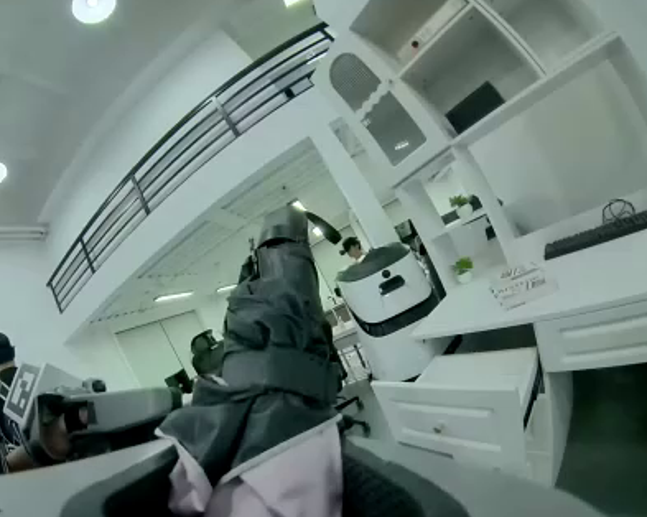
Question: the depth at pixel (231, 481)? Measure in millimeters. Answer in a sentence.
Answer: From where the picture was taken, pixel (231, 481) is about 58 millimeters away.

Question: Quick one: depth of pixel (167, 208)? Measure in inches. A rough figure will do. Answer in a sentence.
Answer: The camera is separated from pixel (167, 208) by 103 inches.

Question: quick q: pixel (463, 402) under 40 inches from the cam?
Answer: yes

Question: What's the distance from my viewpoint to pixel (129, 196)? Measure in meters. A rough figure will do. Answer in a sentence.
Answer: In camera coordinates, pixel (129, 196) has a depth of 2.84 meters.

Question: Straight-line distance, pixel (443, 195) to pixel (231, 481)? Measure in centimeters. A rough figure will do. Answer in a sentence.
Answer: The 3D distance between pixel (443, 195) and pixel (231, 481) comes to 710 centimeters.

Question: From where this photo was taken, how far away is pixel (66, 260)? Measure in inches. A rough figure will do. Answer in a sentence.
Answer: Along the camera's viewing axis, pixel (66, 260) is 116 inches out.

